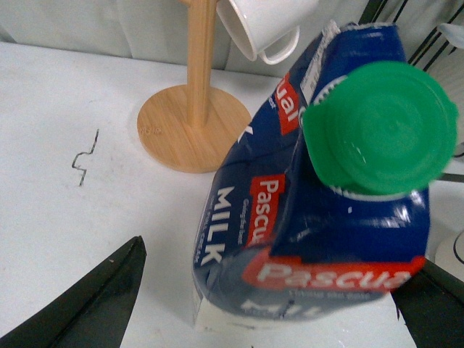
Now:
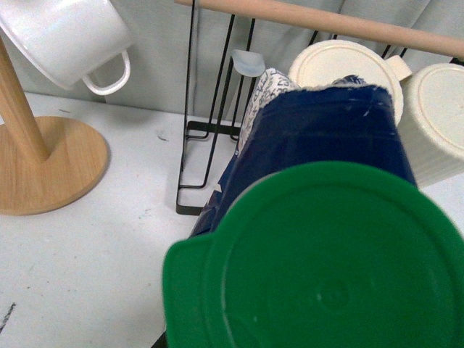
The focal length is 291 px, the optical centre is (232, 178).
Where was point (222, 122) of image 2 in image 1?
hidden
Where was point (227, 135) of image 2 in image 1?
hidden
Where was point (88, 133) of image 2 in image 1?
[228, 98]
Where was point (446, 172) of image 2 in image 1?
out of view
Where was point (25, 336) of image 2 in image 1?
hidden
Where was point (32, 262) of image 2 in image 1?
hidden
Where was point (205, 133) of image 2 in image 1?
hidden
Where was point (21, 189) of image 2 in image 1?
[198, 151]
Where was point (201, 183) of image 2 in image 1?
hidden
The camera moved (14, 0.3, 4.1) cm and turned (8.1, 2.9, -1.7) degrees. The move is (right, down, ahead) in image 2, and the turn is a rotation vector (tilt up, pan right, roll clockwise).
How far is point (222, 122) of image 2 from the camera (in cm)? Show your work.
Match in image 1: hidden, so can't triangulate
Depth by eye ≈ 36.4 cm
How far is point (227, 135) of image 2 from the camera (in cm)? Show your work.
Match in image 1: hidden, so can't triangulate
Depth by eye ≈ 38.1 cm
